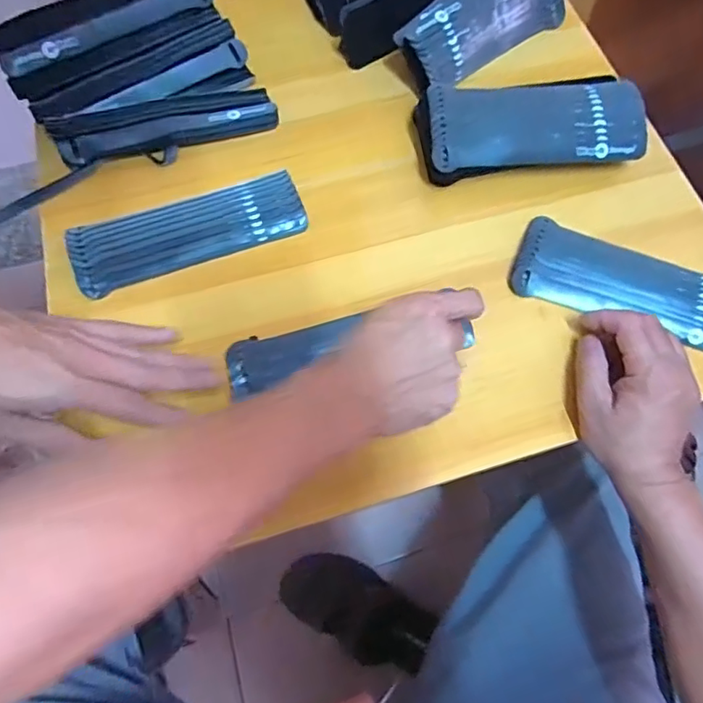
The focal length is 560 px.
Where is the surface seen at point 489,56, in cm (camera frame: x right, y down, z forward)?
(14.6, -31.1, 56.7)

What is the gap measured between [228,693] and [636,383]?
0.719 m

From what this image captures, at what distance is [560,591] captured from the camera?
0.515 m

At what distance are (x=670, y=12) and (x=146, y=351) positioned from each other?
32.98 inches

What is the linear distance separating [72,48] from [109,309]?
23.9 cm

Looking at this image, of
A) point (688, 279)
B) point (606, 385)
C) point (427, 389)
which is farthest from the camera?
point (688, 279)

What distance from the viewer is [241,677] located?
2.678 feet

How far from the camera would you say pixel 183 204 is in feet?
1.640

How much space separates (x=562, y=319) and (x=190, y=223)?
339 millimetres

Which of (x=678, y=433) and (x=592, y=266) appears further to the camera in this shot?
(x=592, y=266)

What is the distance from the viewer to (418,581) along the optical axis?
32.48 inches

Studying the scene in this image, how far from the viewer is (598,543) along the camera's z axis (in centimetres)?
54.0

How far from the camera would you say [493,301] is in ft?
1.596

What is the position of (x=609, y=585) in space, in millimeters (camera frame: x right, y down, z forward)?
(242, 218, 526)

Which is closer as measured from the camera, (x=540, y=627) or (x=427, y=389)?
(x=427, y=389)

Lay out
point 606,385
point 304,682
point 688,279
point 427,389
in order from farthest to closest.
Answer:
point 304,682 → point 688,279 → point 606,385 → point 427,389

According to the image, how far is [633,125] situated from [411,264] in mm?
243

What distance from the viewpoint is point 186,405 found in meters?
0.438

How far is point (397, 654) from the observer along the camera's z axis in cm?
80.5

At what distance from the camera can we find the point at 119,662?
17.99 inches

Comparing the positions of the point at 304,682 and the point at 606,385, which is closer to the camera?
the point at 606,385

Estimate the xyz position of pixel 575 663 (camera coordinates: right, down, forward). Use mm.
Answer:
(191, 264, 483)

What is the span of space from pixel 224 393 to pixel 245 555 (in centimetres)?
47.2
